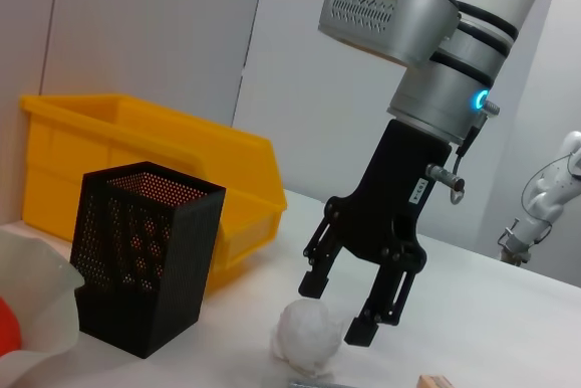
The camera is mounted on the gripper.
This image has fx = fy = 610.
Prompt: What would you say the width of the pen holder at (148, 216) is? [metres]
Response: It measures about 0.096 metres.

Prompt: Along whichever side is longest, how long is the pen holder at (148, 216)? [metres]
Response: 0.135 metres end to end.

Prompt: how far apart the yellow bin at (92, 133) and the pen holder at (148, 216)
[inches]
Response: Close to 6.7 inches.

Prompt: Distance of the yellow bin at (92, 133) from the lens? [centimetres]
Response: Roughly 52.7 centimetres from the viewpoint.

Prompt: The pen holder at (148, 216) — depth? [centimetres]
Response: About 39.2 centimetres.

